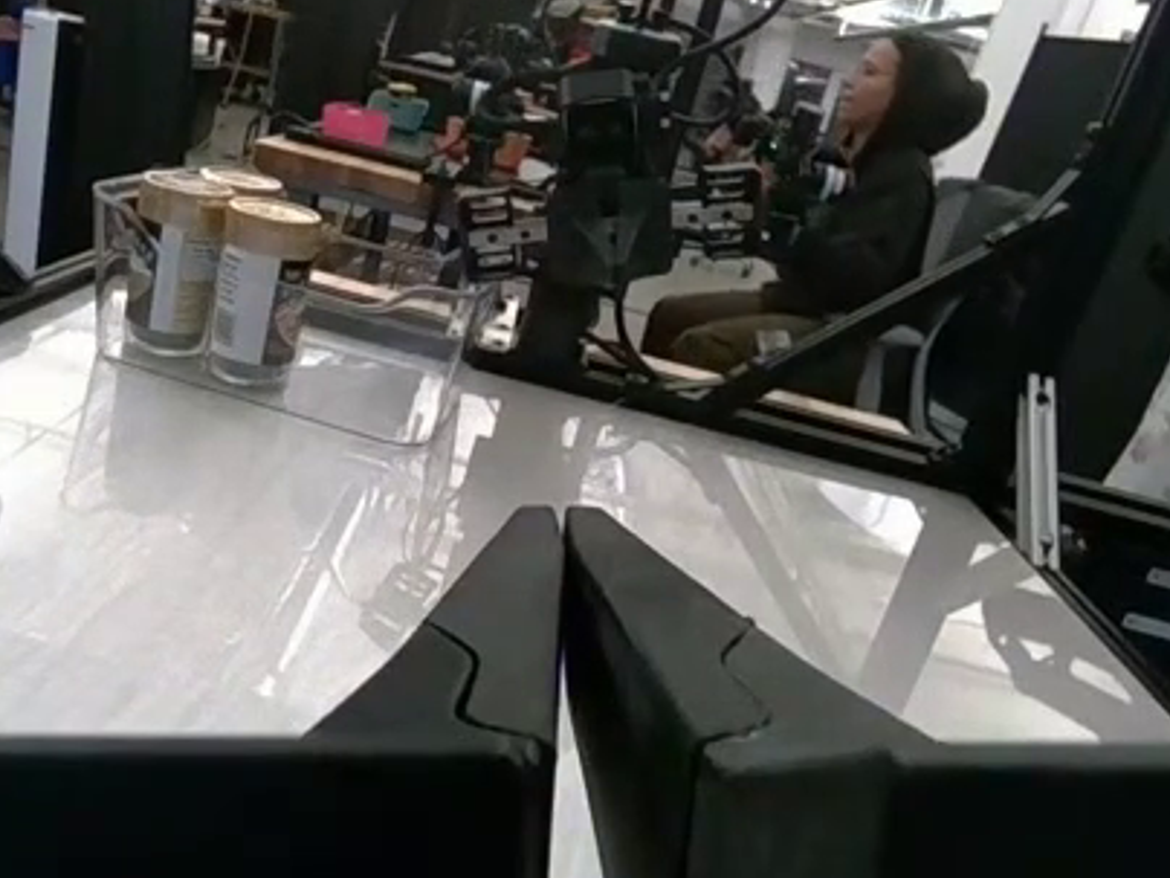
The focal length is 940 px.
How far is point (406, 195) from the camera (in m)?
1.82
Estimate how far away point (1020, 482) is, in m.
0.71
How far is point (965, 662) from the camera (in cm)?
50.7
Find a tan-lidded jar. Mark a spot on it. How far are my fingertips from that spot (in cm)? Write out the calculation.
Where the fingertips would meet: pixel (567, 555), depth ≈ 11.0 cm
Tan-lidded jar: pixel (273, 227), depth ≈ 59.3 cm
Forward = object depth − fingertip depth = 59.3 − 11.0 = 48.3 cm
Right of the fingertips ≈ -14.1 cm
Down from the fingertips ≈ -12.2 cm
Distance = √(forward² + right² + down²) = √(48.3² + (-14.1)² + (-12.2)²) = 51.8 cm
